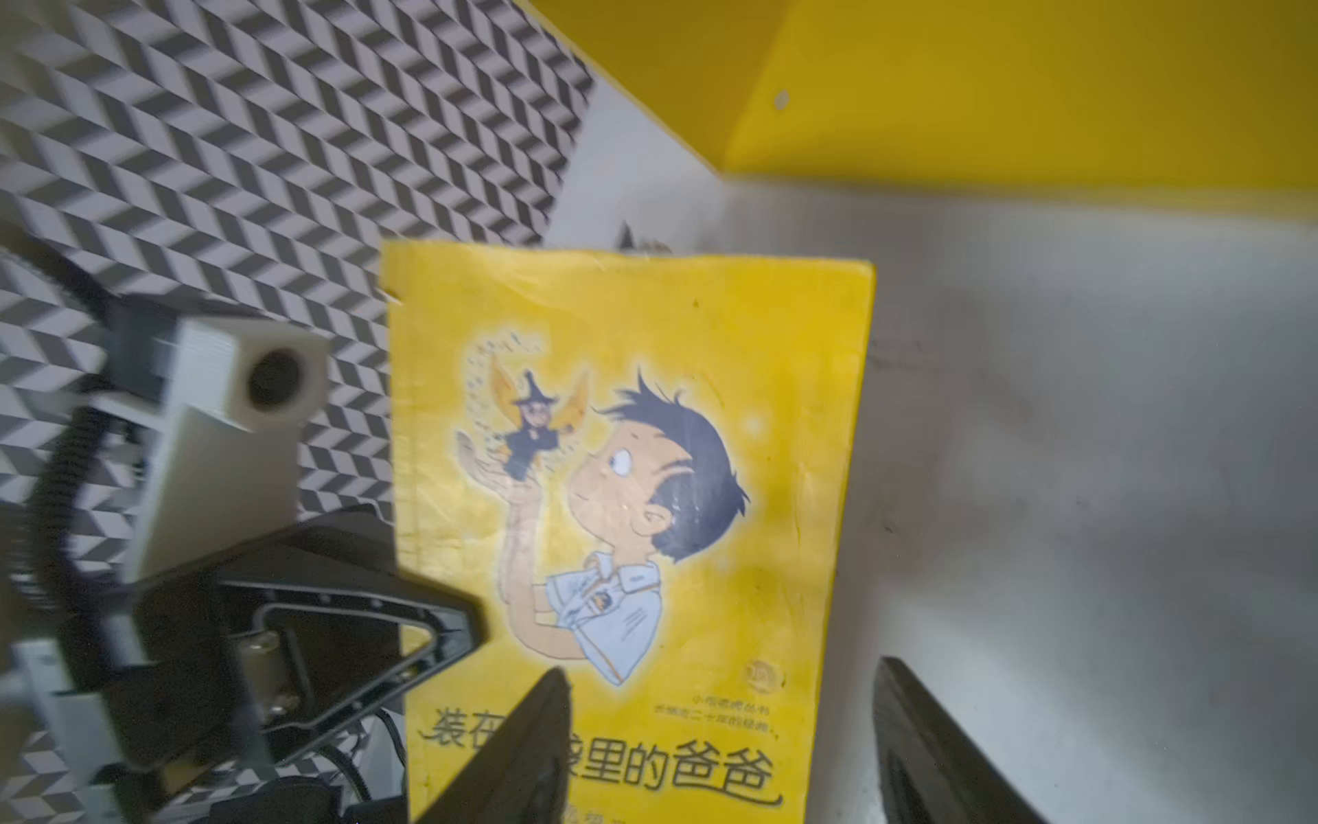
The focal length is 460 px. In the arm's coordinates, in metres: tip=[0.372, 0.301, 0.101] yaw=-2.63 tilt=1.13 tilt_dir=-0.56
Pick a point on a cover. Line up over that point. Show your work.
Cover: at (642, 463)
Where the gripper would land: (791, 681)
Offset right in the image ≈ -0.016 m
Offset up in the image ≈ 0.050 m
Image right, in the arm's axes = (cos(yaw), sin(yaw)) = (cos(-2.63), sin(-2.63)) = (-0.872, -0.490)
Image up, in the arm's axes = (-sin(yaw), cos(yaw)) = (0.490, -0.872)
Move = offset right × image right + offset up × image up = -0.016 × (-0.872, -0.490) + 0.050 × (0.490, -0.872) = (0.038, -0.036) m
New position = tip + move = (0.372, 0.301) + (0.038, -0.036) = (0.410, 0.265) m
Distance to move = √(0.038² + (-0.036)²) = 0.052 m
Lined up to begin with (within 0.02 m)? 0.052 ≥ 0.02, so no
